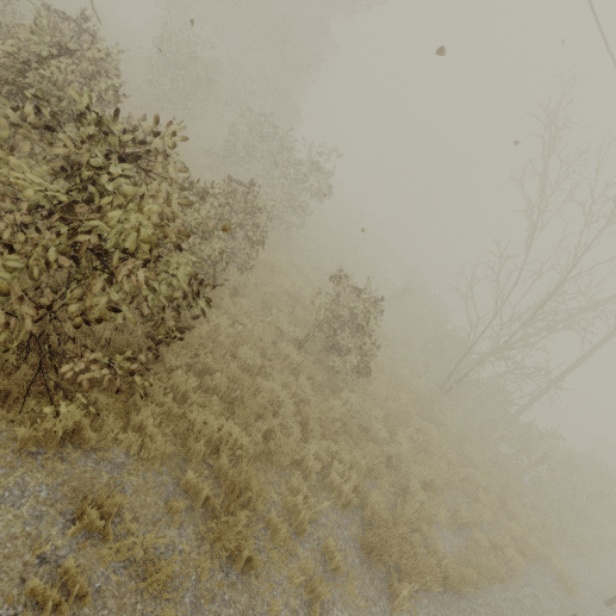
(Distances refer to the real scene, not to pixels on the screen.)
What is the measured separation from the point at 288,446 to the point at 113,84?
25.6 feet

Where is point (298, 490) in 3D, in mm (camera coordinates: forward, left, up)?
(6084, 160, -2842)

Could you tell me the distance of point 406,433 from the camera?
9974mm

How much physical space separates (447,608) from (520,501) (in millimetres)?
7131

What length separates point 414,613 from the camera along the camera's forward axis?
5959 mm

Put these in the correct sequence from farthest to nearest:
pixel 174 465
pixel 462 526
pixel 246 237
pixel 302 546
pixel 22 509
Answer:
1. pixel 246 237
2. pixel 462 526
3. pixel 302 546
4. pixel 174 465
5. pixel 22 509

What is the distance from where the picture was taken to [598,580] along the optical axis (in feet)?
40.0

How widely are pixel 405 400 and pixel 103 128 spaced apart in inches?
396

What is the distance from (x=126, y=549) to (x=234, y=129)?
1732 cm

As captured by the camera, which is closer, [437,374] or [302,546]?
[302,546]

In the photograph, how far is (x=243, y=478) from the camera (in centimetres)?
484

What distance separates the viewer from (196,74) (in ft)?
61.0

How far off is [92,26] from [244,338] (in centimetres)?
859

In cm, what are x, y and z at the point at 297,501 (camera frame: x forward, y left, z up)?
(575, 17, -284)

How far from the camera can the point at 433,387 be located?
563 inches

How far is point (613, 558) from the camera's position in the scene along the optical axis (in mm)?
14810

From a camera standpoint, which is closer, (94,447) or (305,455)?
(94,447)

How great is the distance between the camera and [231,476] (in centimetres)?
526

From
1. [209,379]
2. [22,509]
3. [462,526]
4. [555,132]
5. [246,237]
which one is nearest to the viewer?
[22,509]

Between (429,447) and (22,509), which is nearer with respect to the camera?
(22,509)

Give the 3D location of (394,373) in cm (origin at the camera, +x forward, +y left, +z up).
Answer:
(1351, -300, -226)
